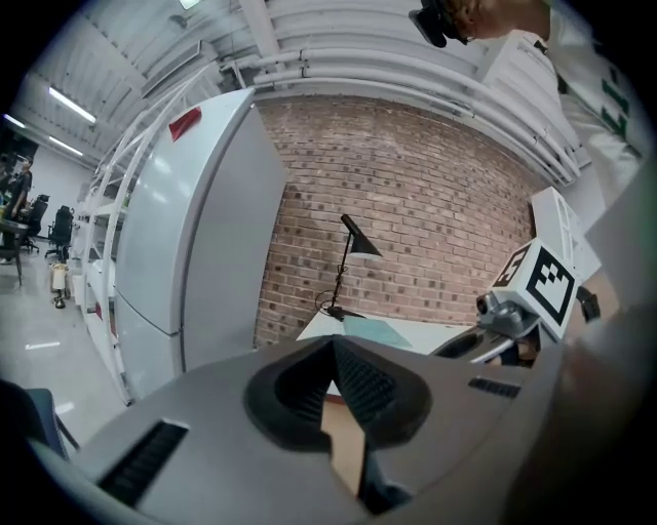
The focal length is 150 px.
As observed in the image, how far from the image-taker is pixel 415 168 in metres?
0.879

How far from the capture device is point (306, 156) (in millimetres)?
941

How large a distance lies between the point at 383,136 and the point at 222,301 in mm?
1402

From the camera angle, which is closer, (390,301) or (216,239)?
(216,239)

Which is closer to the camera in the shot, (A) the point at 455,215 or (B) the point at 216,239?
(B) the point at 216,239

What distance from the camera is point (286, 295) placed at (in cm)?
87.1

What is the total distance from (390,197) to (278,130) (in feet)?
3.369

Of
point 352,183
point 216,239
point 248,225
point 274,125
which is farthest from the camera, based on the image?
point 274,125

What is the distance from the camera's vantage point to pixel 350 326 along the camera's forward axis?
469mm

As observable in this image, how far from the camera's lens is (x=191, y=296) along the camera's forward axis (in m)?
0.367

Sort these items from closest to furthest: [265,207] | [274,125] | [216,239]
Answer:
[216,239]
[265,207]
[274,125]

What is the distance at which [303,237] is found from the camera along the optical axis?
0.893 meters

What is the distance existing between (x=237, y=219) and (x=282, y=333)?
2.212 ft

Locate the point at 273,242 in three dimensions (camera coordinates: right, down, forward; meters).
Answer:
(-0.337, -0.123, 0.903)

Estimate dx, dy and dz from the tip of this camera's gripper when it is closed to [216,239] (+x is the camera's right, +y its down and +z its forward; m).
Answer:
(-0.380, -0.130, 0.331)

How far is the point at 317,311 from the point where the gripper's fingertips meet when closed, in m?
0.779

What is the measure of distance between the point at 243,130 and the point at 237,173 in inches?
6.41

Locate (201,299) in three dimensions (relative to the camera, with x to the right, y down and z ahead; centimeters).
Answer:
(-41.2, 12.1, 41.0)

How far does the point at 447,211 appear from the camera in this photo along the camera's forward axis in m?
0.841

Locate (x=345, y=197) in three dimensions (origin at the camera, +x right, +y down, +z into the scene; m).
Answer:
(0.098, -0.398, 0.896)

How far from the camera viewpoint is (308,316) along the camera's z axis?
85.2cm

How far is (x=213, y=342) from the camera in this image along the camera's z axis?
46.8cm

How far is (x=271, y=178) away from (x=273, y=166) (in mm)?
64

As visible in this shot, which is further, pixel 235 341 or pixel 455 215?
pixel 455 215

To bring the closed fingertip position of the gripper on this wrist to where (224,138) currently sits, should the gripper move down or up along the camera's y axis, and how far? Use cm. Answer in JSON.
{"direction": "up", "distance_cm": 43.6}

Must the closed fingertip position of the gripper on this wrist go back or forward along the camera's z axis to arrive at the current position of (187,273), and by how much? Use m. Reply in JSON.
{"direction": "forward", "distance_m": 0.236}

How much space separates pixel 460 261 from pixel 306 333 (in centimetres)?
99.6
